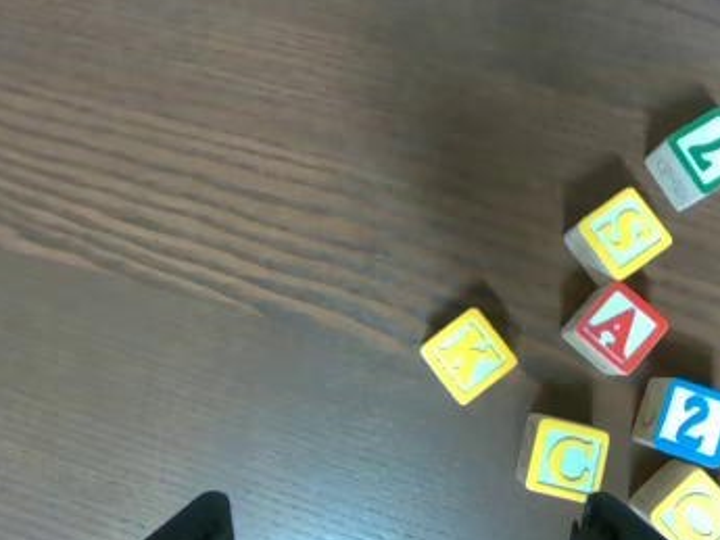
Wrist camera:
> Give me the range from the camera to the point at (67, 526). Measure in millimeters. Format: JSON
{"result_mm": 313}
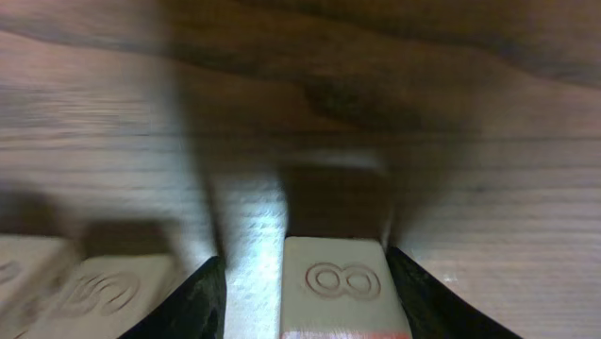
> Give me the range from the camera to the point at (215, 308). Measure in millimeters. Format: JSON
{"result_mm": 86}
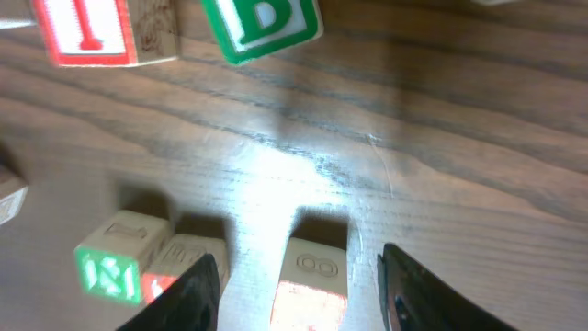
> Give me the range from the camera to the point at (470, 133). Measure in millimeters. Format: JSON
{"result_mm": 118}
